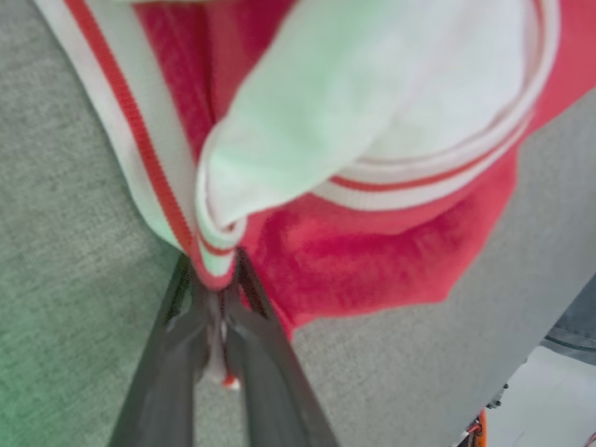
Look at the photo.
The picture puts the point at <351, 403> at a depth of 151 mm.
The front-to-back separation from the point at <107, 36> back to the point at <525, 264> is 127 mm.
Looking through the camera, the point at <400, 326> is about 157 mm away.
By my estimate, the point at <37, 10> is 71 mm from the camera.
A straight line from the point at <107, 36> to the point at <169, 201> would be 36 mm long.
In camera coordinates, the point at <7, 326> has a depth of 78 mm.
